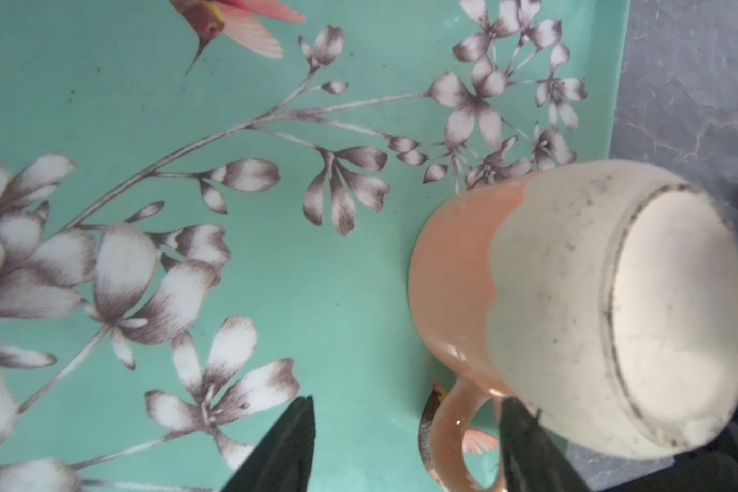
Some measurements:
Measured along the approach axis, the fingertips are short of the tray @ (66, 50) by 8 cm.
Measured at the fingertips, my distance to the mug @ (590, 305) is 5 cm.
For alignment with the tray @ (66, 50), the direction of travel is left.
For the jaws to point directly at the tray @ (66, 50), the camera frame direction is up.
